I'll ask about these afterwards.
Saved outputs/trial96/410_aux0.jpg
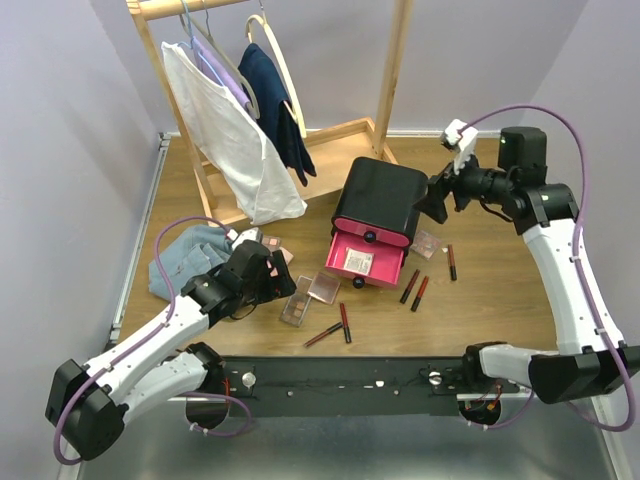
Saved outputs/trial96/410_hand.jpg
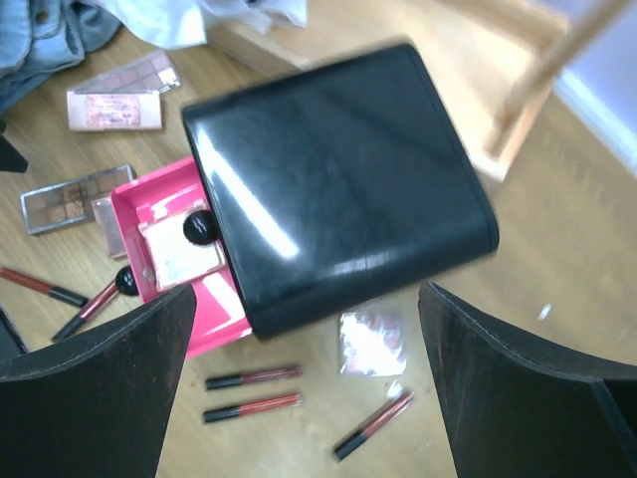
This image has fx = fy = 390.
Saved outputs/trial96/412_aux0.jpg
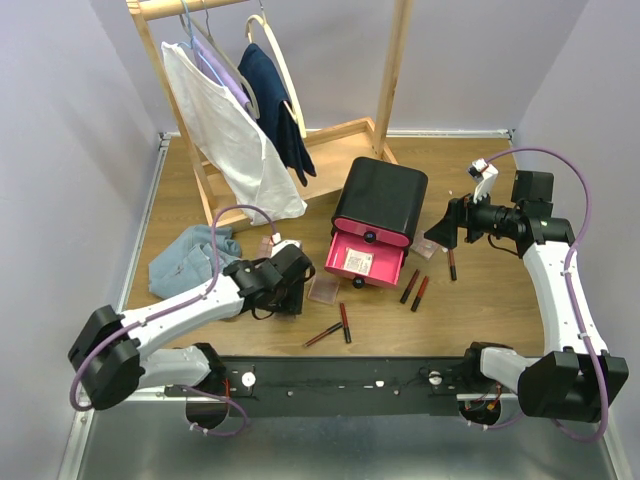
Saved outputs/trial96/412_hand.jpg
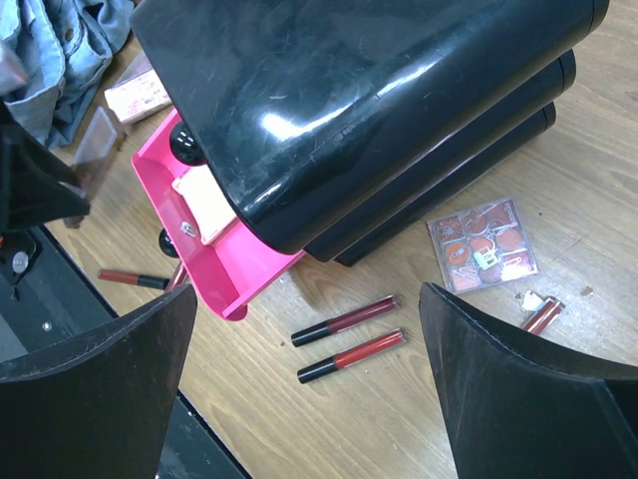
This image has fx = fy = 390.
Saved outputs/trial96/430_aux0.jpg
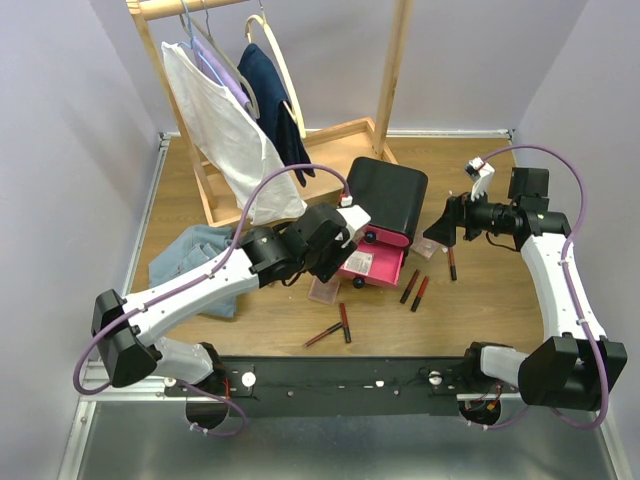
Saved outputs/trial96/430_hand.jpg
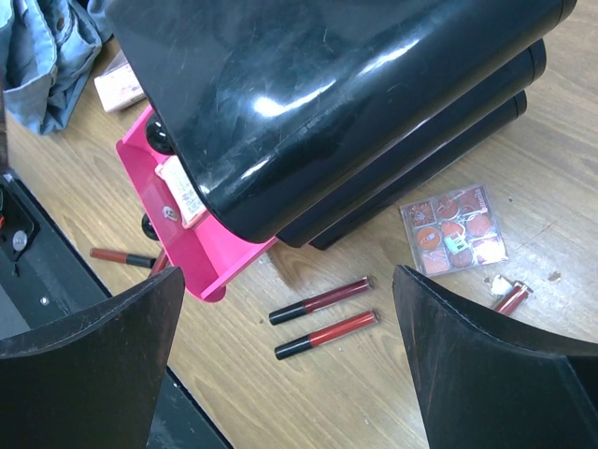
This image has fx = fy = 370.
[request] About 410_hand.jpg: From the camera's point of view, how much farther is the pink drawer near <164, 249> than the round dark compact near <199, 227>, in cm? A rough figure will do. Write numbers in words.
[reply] eight centimetres
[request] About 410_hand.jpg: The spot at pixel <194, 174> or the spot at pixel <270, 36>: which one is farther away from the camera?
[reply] the spot at pixel <270, 36>
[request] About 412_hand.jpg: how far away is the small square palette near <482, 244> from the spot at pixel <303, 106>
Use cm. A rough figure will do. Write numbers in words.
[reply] twenty-one centimetres
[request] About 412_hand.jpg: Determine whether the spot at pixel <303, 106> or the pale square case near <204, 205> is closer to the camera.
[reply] the spot at pixel <303, 106>
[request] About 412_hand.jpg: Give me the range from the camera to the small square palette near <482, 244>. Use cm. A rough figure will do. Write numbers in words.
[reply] thirty-two centimetres
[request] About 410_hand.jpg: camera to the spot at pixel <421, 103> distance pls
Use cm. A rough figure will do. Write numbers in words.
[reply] thirty centimetres
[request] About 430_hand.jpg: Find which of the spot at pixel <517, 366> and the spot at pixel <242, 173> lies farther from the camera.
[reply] the spot at pixel <242, 173>
